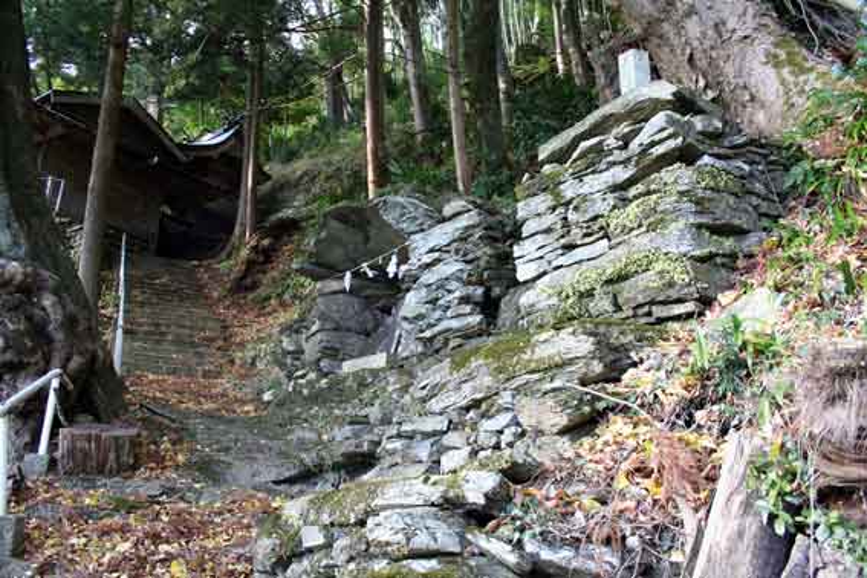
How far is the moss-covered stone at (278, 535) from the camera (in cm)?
443.4
